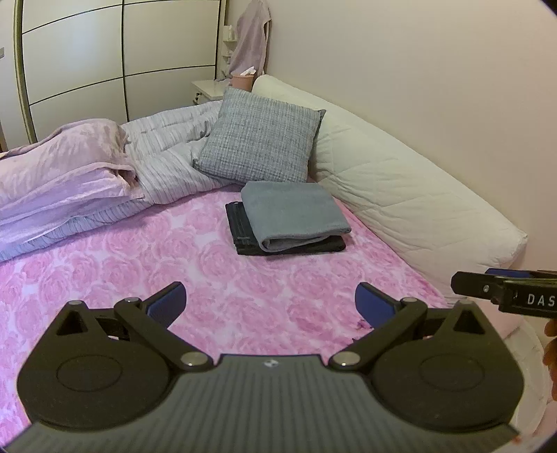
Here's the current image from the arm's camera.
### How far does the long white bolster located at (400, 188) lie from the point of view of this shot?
I'd estimate 74.9 cm.

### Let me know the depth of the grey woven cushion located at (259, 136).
Its depth is about 85.0 cm.

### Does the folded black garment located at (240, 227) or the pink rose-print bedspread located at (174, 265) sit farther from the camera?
Farther: the folded black garment

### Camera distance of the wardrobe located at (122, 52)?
The depth is 130.1 cm.

